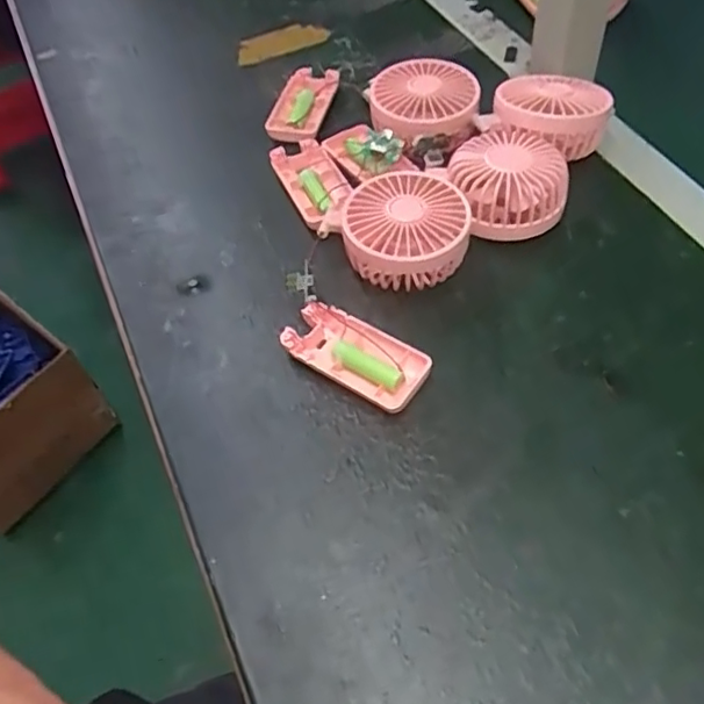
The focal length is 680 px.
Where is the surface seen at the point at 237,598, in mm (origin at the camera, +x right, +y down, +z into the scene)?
(-62, 133, 365)

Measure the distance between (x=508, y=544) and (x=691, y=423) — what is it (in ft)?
0.45

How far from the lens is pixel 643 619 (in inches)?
13.52

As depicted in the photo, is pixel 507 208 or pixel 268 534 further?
pixel 507 208

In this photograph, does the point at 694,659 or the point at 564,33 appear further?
the point at 564,33

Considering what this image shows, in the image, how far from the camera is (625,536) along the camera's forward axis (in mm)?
369

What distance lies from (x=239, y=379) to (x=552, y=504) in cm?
20.9

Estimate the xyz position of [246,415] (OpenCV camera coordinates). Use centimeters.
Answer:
(-6.6, 4.0, 42.9)

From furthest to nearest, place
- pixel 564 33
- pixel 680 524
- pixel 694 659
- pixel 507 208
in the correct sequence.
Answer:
1. pixel 564 33
2. pixel 507 208
3. pixel 680 524
4. pixel 694 659

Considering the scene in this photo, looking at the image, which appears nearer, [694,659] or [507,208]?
[694,659]

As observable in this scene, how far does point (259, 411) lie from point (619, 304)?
0.25 metres

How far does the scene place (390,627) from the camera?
0.35 m

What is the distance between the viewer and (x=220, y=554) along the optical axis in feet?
1.24

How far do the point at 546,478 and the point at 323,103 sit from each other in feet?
1.28

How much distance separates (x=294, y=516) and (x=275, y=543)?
1.8cm

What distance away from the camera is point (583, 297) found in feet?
1.53

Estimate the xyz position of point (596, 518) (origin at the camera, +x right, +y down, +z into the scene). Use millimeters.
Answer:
(135, 92, 375)

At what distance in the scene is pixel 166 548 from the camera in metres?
1.15

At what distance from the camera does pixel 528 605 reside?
0.35m

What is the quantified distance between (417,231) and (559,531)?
21.5cm

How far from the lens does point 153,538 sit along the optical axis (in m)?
1.15

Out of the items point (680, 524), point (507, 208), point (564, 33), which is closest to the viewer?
point (680, 524)

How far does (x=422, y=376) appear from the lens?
427mm
